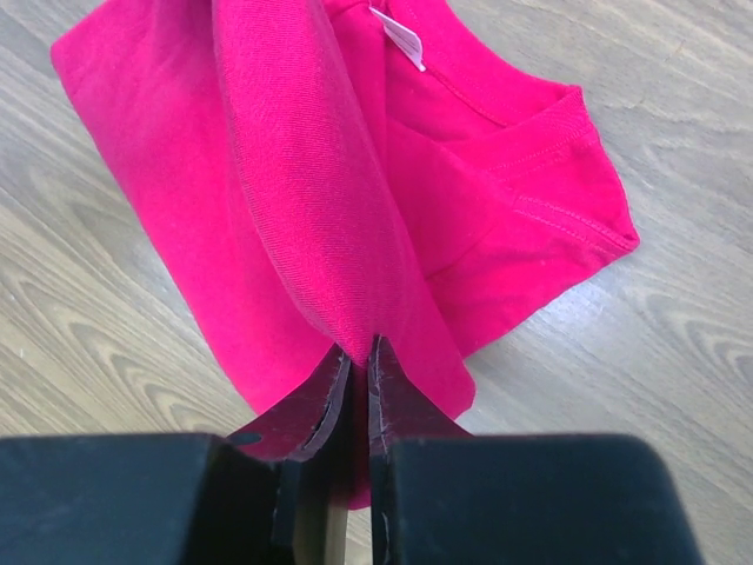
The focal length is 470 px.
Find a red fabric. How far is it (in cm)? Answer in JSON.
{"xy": [325, 191], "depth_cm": 13.0}
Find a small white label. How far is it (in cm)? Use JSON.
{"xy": [406, 40], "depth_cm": 23.4}
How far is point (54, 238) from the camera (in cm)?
29.4
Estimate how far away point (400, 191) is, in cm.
24.3
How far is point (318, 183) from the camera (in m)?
0.129
